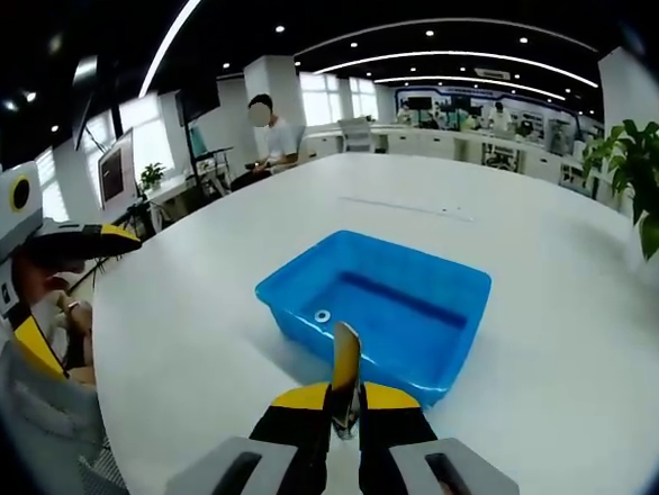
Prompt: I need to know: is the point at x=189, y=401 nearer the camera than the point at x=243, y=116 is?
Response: Yes

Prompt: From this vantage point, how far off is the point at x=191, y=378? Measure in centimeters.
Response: 17.3

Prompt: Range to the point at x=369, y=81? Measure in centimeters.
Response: 525.4

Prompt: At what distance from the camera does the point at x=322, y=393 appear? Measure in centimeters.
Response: 8.2

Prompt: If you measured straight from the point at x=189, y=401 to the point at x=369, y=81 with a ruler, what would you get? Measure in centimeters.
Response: 701.9

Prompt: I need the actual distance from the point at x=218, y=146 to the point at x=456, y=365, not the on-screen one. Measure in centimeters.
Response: 465.2

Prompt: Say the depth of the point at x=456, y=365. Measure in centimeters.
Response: 10.7

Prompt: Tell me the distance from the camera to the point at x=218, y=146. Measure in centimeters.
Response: 376.4

